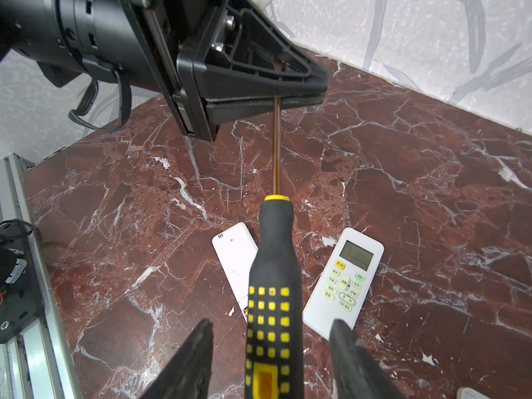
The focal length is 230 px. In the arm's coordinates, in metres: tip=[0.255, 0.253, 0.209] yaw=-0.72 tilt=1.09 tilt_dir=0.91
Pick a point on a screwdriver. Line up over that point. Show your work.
Screwdriver: pixel (275, 329)
Where the gripper would land: (266, 329)
Error right in the picture ≈ 0.004 m
Error up in the picture ≈ 0.000 m
Picture right, in the arm's axes = (cos(yaw), sin(yaw)) = (cos(-0.72), sin(-0.72)) = (0.752, -0.659)
Picture up, in the arm's axes = (-sin(yaw), cos(yaw)) = (0.659, 0.752)
Move = error right * picture right + error up * picture up = 0.004 * (0.752, -0.659) + 0.000 * (0.659, 0.752) = (0.003, -0.003) m
Goal = tip + move = (0.255, 0.253) + (0.003, -0.003) = (0.258, 0.250) m
Length of the move = sqrt(0.003^2 + (-0.003)^2) = 0.004 m
Lined up before moving (within 0.02 m)? 0.004 < 0.02, so yes
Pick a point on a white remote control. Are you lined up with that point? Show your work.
White remote control: pixel (337, 297)
Where the gripper would land: (266, 329)
Error right in the picture ≈ 0.063 m
Error up in the picture ≈ 0.054 m
Picture right, in the arm's axes = (cos(yaw), sin(yaw)) = (cos(-0.72), sin(-0.72)) = (0.752, -0.659)
Picture up, in the arm's axes = (-sin(yaw), cos(yaw)) = (0.659, 0.752)
Move = error right * picture right + error up * picture up = 0.063 * (0.752, -0.659) + 0.054 * (0.659, 0.752) = (0.083, -0.001) m
Goal = tip + move = (0.255, 0.253) + (0.083, -0.001) = (0.338, 0.252) m
Length of the move = sqrt(0.083^2 + (-0.001)^2) = 0.083 m
Lined up (within 0.02 m)? 0.083 >= 0.02, so no
